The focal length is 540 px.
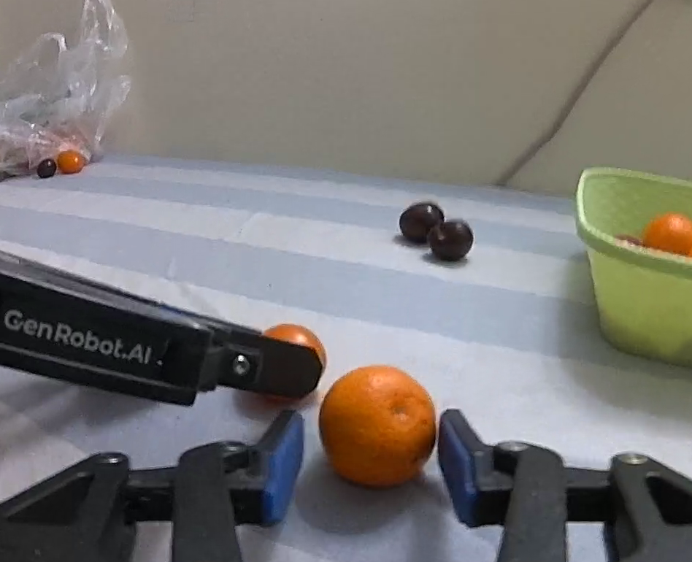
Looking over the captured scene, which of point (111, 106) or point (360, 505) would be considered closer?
point (360, 505)

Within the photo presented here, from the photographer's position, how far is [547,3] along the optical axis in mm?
423

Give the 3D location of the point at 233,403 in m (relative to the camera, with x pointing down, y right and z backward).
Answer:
(0.045, -0.042, -0.195)

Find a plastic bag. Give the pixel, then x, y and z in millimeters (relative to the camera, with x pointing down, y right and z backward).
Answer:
(45,117), at (-196, -360, -558)

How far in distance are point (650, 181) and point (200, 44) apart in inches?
19.20

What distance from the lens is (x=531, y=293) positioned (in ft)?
0.89

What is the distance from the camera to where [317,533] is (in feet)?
0.47

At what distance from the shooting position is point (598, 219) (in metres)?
0.31

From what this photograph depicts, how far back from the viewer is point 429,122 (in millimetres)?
513

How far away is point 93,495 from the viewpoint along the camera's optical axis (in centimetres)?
7.3

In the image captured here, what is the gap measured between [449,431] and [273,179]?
1.367 ft

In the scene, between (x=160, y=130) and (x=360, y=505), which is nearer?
(x=360, y=505)

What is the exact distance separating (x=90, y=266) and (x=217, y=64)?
345 mm

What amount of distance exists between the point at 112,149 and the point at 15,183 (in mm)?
158

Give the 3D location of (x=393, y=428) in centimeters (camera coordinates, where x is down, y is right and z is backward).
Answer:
(3.7, 1.2, -13.3)

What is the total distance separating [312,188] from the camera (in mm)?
468

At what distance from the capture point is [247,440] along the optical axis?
177 millimetres

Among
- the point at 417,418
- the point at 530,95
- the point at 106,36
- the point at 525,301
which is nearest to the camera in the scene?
the point at 417,418
